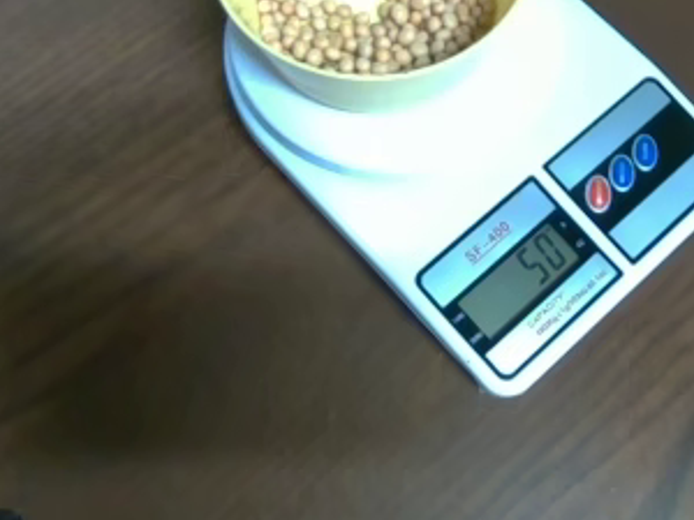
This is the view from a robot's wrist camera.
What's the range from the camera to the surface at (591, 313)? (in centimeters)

29.3 centimeters.

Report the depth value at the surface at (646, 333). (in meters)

0.303 meters.

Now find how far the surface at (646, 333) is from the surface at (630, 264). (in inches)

1.2 inches.

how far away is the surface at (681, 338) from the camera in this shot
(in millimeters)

301 millimeters.

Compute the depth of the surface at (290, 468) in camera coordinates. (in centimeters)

29.3 centimeters.

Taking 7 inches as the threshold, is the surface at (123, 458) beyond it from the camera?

Yes.

